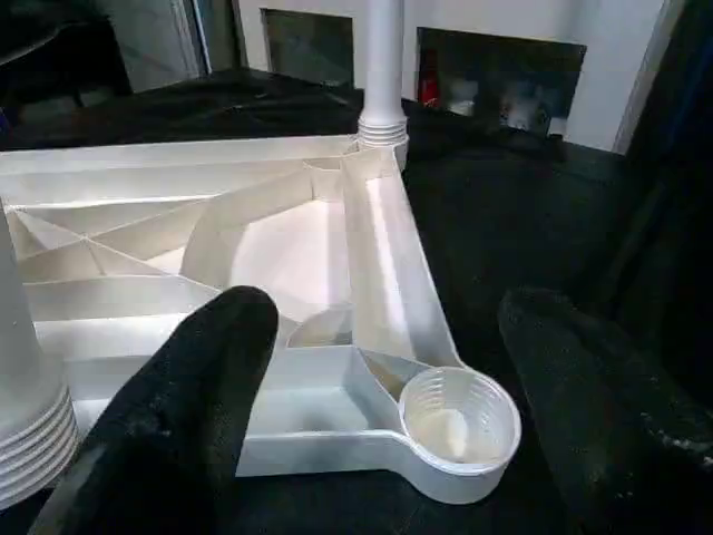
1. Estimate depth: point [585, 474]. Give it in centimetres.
That's 7.2 centimetres.
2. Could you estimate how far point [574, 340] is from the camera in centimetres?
Around 7.8 centimetres.
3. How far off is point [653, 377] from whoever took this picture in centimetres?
That's 6.9 centimetres.
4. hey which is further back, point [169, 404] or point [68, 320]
Point [68, 320] sits farther back.
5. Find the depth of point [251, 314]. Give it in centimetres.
It's roughly 8.8 centimetres from the lens.
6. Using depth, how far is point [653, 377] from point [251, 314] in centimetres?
Straight line: 7.0 centimetres.
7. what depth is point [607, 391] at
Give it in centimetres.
Its depth is about 6.9 centimetres.
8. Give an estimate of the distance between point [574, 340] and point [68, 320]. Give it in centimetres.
I get 31.8 centimetres.
